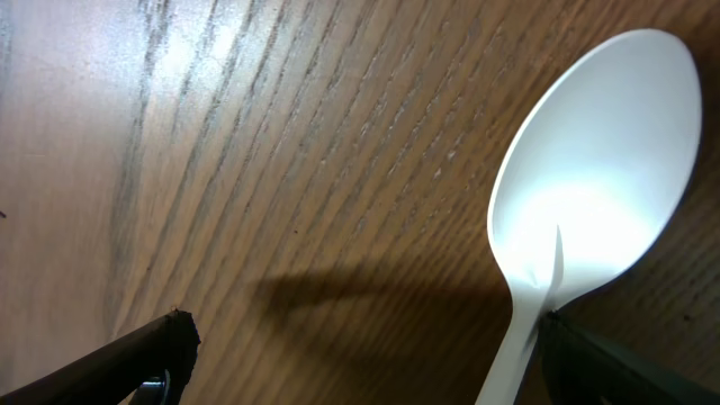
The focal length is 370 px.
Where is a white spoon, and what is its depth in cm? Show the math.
Location: (596, 169)
Edges: (500, 169), (636, 260)
Size in the image = √((636 − 500)² + (260 − 169)²) = 164 px
Actual size ≈ 4.3 cm
Distance = focal length × actual size ÷ size in the image = 370 × 4.3 ÷ 164 = 9.7 cm
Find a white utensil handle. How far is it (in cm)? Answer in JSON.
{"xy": [521, 343], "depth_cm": 10.3}
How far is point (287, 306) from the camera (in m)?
0.115
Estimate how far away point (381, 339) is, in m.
0.115
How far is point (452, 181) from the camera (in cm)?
9.6
